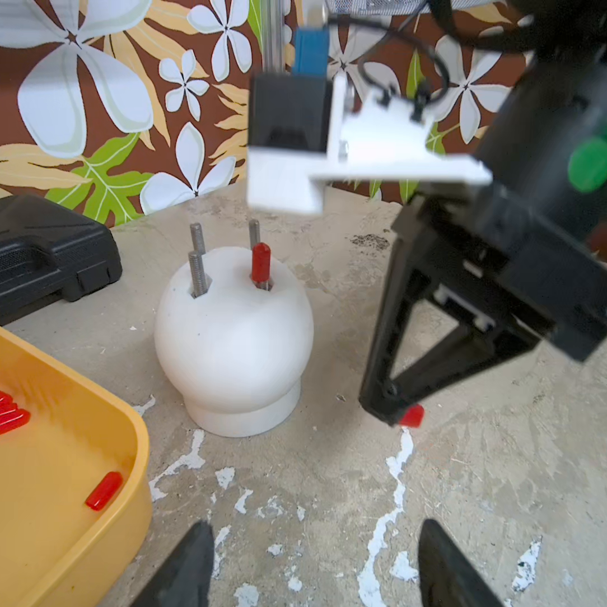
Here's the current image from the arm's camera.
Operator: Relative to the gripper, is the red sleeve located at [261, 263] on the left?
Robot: Yes.
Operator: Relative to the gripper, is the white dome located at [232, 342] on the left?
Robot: Yes.
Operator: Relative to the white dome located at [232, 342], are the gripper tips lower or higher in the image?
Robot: Lower.
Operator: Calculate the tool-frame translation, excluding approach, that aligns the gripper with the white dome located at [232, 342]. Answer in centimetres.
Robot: Left by 6 centimetres / down by 3 centimetres.
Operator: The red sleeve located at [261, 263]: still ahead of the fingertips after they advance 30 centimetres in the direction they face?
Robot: No.
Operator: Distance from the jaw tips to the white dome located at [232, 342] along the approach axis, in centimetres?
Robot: Roughly 15 centimetres.
